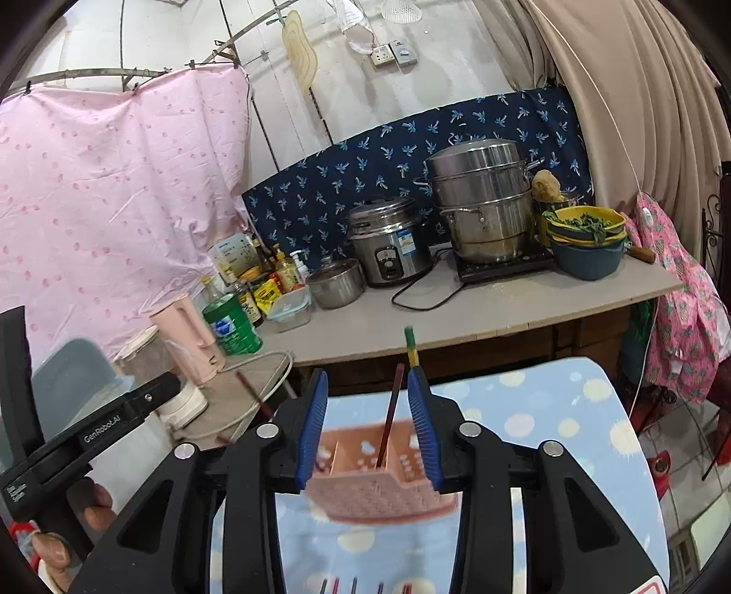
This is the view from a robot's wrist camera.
How distant is the point at (331, 360) from the point at (503, 166), in inches?
approx. 25.0 inches
Is the point at (566, 199) more than 50 inches from where the picture was taken? (yes/no)
no
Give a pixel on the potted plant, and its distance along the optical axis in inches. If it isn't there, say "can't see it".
can't see it
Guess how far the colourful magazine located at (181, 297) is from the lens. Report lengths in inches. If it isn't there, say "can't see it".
can't see it
Need depth of the blue dotted cloth located at (548, 411) from the camera. Report lengths in inches. If it isn't there, say "can't see it".
approx. 13.8 inches
Find a pink perforated utensil basket and give the pixel. If it isn't there, say "can't see it".
(375, 498)
